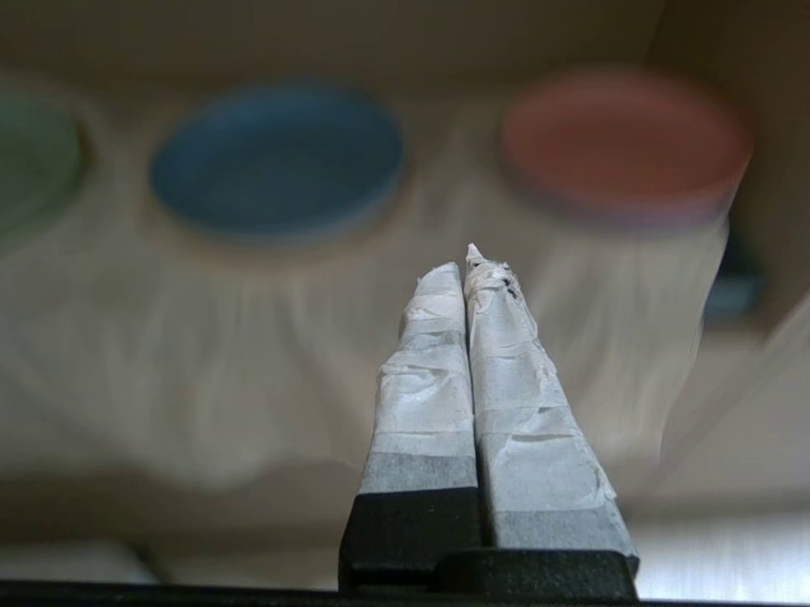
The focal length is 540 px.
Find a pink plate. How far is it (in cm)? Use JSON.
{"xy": [623, 142], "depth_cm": 47.5}
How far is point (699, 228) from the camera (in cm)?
39.6
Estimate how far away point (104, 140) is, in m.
0.438
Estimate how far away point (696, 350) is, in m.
0.443
